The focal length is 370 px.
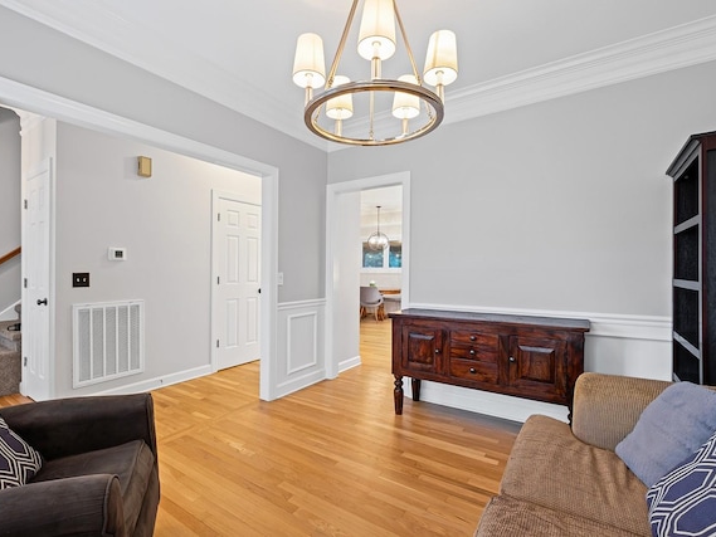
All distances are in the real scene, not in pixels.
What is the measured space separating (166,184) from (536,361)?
11.7ft

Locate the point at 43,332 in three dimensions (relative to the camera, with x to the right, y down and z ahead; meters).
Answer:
(-2.49, 0.51, 2.84)

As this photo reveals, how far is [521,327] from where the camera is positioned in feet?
7.98

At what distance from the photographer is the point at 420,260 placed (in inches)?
130

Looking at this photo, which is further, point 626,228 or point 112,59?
point 626,228

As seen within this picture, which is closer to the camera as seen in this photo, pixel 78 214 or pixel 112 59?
pixel 112 59

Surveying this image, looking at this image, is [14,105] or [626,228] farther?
[626,228]

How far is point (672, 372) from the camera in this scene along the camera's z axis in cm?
238

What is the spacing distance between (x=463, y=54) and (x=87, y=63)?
228 cm

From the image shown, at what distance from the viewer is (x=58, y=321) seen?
2.80 meters

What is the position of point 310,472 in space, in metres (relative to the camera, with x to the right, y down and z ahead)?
(-0.27, 1.16, 2.10)

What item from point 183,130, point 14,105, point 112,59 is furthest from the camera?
point 183,130

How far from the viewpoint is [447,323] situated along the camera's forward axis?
269 centimetres

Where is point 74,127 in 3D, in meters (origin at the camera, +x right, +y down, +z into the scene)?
(-2.27, -1.13, 2.88)

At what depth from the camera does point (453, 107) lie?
3.08 m

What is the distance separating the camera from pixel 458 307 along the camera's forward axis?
3.11m

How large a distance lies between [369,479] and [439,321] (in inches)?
45.7

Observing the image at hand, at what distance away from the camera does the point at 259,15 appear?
206cm

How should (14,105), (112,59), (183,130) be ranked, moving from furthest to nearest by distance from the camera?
1. (183,130)
2. (112,59)
3. (14,105)

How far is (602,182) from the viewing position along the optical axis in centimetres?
259

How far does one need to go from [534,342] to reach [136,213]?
3454 mm

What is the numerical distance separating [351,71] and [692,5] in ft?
6.36

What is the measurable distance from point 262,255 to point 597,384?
2.58m
